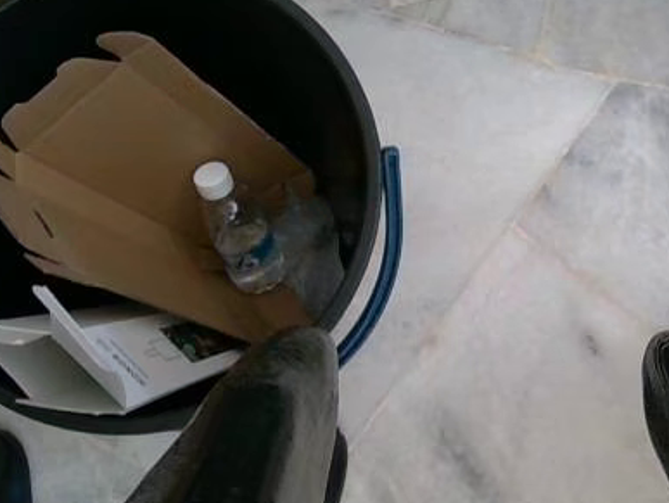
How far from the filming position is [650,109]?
73.7 cm

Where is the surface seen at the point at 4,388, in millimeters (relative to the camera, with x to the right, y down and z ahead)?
(-192, 80, 419)

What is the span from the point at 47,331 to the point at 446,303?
392 millimetres

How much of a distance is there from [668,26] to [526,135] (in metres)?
0.20

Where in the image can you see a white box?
(114,356)

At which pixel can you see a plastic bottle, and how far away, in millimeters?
[241,235], 594 millimeters

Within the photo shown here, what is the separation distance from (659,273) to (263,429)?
28.82 inches

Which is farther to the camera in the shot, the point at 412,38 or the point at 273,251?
the point at 412,38

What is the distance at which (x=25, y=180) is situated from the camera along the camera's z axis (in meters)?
0.49

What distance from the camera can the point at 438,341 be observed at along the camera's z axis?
0.70 metres

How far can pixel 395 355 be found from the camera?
693 mm

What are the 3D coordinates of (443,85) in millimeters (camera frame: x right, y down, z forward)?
(114, -173, 741)

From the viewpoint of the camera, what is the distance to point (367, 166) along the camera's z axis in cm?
45.9

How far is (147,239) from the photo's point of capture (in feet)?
1.86

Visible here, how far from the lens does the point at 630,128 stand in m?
0.73

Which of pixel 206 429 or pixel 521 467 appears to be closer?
pixel 206 429

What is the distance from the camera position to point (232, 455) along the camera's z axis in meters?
0.06

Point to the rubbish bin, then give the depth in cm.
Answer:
(303, 78), 50.4 cm

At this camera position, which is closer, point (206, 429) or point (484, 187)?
point (206, 429)

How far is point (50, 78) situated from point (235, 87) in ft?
0.44
